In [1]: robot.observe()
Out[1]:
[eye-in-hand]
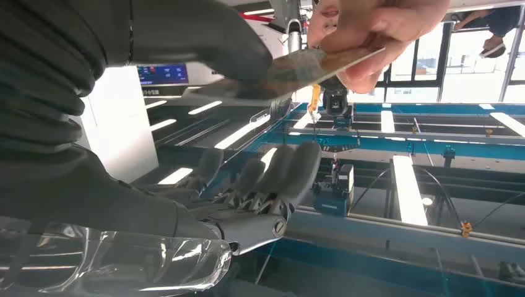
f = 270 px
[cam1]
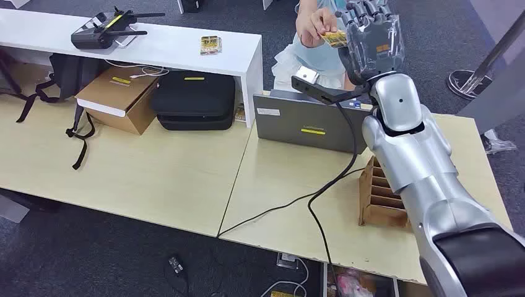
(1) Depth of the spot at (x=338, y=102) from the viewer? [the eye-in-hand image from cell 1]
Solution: 2.12 m
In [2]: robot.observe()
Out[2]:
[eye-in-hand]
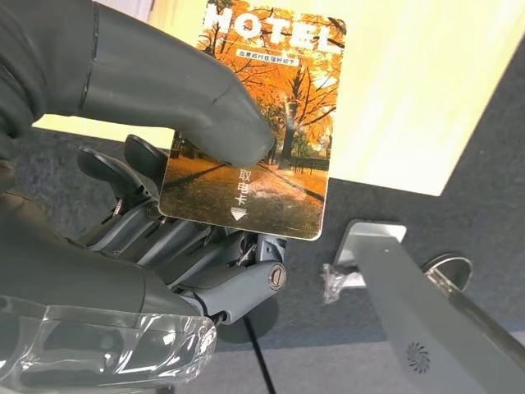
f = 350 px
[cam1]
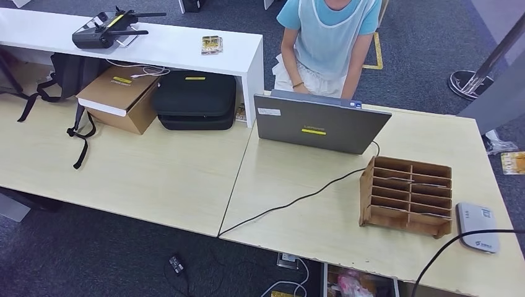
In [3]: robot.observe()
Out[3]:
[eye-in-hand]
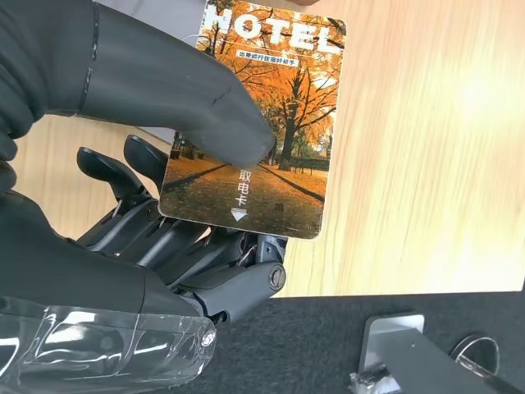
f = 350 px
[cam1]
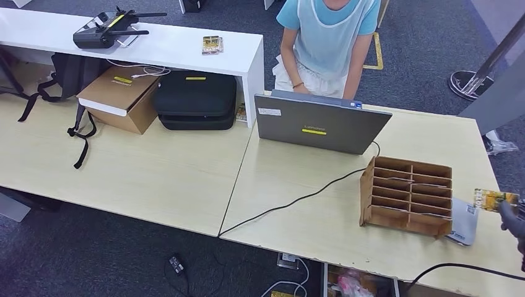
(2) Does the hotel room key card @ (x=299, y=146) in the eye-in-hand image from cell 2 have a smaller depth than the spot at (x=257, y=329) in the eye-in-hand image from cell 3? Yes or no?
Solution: yes
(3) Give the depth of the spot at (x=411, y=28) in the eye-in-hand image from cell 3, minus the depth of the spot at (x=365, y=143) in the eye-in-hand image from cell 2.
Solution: -0.09 m
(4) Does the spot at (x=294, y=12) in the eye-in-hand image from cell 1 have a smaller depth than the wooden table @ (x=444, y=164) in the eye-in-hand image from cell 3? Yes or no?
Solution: no
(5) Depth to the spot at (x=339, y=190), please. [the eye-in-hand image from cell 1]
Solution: 2.18 m
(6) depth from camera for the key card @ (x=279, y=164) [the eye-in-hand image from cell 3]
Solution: 0.13 m
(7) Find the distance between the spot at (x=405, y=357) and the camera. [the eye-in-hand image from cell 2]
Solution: 1.16 m
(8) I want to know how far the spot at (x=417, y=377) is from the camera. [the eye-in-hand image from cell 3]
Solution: 1.11 m
